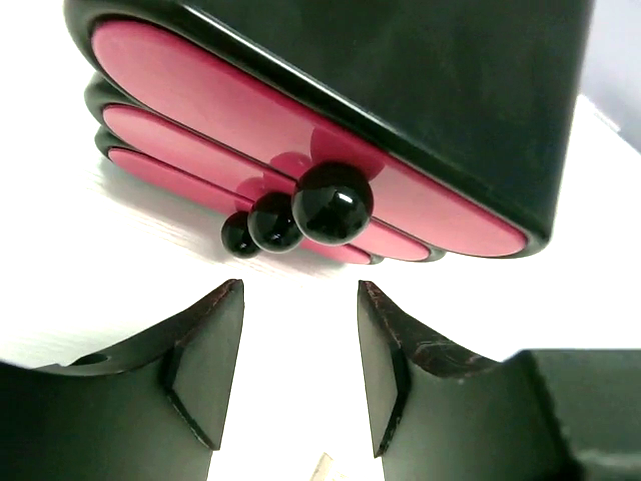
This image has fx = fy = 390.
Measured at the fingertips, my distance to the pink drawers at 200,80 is 3.1 inches.
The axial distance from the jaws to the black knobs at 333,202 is 0.7 inches.
